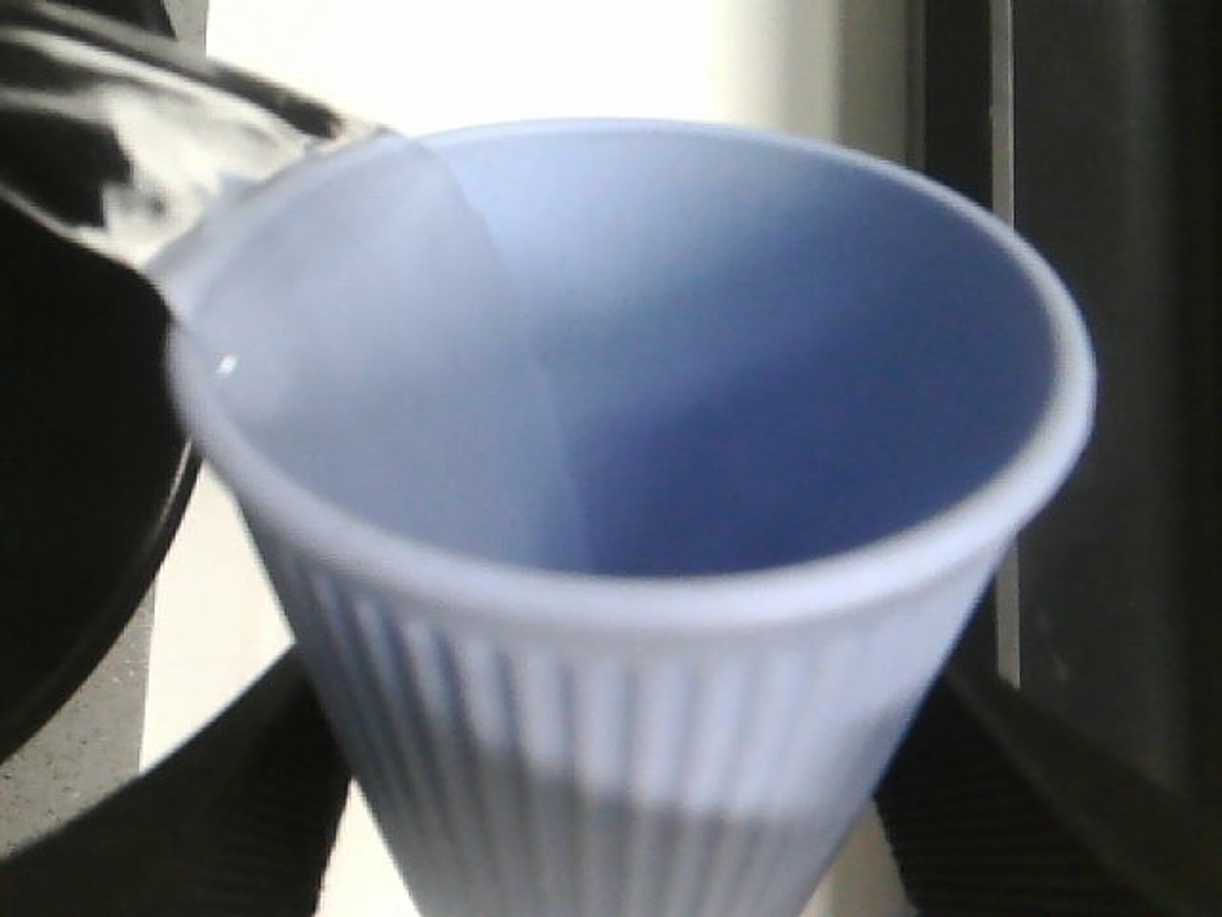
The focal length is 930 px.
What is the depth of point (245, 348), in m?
0.092
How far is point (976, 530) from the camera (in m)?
0.073
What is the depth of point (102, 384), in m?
0.191
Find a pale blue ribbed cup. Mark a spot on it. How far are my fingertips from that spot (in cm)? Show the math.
Where the fingertips would meet: at (623, 692), depth: about 11.7 cm
Pale blue ribbed cup: at (621, 669), depth: about 6.8 cm
Ahead = object depth - fingertip depth = 6.8 - 11.7 = -4.9 cm
Right of the fingertips: about 0.0 cm
Down from the fingertips: about -1.5 cm
Straight-line distance = sqrt(ahead^2 + right^2 + down^2) = sqrt((-4.9)^2 + 0.0^2 + (-1.5)^2) = 5.1 cm
